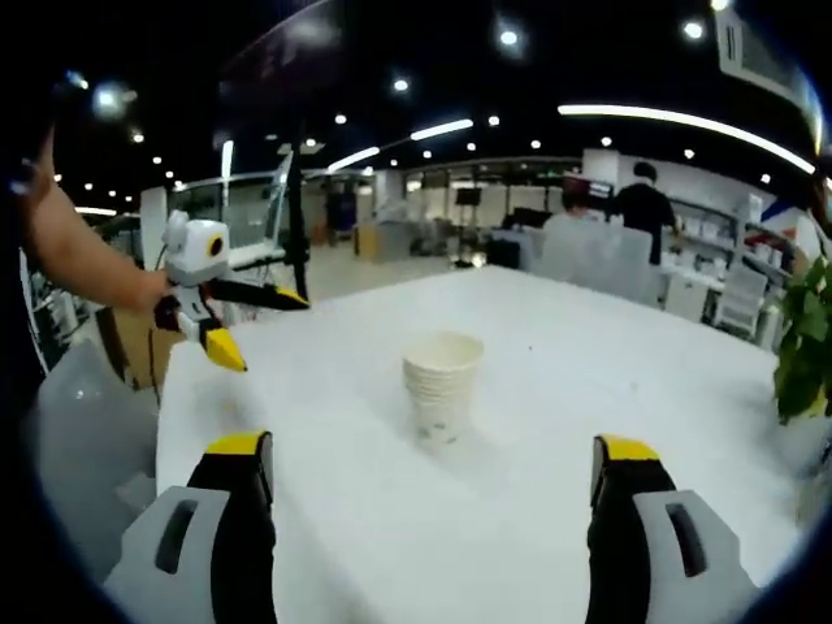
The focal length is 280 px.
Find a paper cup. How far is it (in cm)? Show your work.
Position in the image: (440, 402)
Opposite edges: (404, 380), (471, 395)
Size in the image = √((471 − 404)² + (395 − 380)²) = 69 px
Real size ≈ 6.3 cm
Depth = focal length × real size / size in the image = 280 × 6.3 / 69 = 25.6 cm
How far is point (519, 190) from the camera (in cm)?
488.2
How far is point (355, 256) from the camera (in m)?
5.434
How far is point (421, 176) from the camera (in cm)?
515.4
